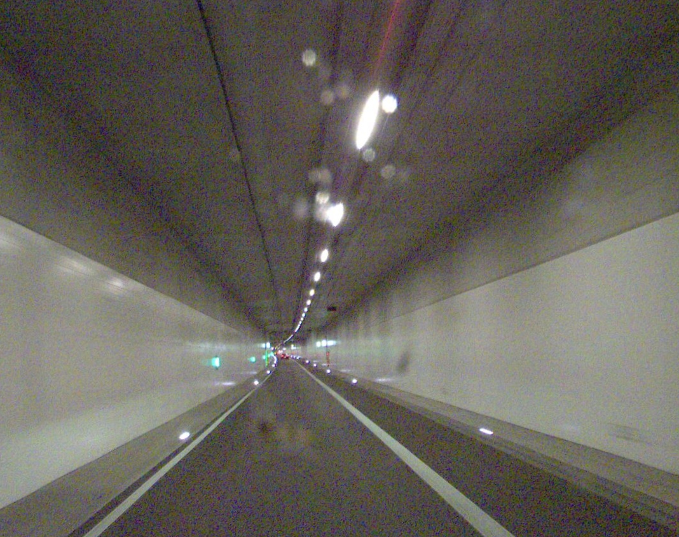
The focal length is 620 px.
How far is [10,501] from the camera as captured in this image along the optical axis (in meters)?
5.93

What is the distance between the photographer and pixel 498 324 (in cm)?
1372

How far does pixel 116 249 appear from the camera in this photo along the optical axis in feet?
34.9

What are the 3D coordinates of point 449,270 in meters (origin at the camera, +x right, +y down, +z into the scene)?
(2.96, 0.13, 17.88)

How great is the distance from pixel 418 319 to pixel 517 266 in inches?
376

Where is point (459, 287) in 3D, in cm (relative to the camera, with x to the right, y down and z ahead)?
(307, 59, 1681)

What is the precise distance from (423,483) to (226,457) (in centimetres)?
344

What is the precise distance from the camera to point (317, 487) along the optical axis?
6.98 metres

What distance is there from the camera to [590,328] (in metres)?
9.60

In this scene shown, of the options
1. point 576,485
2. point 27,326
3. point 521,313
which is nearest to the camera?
point 27,326

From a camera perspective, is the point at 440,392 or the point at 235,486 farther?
the point at 440,392

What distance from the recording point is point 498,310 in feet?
45.2

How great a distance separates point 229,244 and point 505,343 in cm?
882

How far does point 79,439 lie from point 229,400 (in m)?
13.1

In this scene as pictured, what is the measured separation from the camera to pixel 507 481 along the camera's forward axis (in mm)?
7417

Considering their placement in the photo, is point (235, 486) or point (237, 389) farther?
point (237, 389)

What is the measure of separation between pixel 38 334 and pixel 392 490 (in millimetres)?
4553

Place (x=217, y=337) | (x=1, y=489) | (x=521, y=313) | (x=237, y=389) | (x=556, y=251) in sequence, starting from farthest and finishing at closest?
(x=237, y=389), (x=217, y=337), (x=521, y=313), (x=556, y=251), (x=1, y=489)

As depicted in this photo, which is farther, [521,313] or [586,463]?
[521,313]

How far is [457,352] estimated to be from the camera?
16960mm

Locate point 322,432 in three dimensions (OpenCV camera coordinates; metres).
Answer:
(-0.40, 3.34, 12.42)

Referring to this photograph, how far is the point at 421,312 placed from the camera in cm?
2141

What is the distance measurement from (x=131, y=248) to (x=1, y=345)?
5.87m
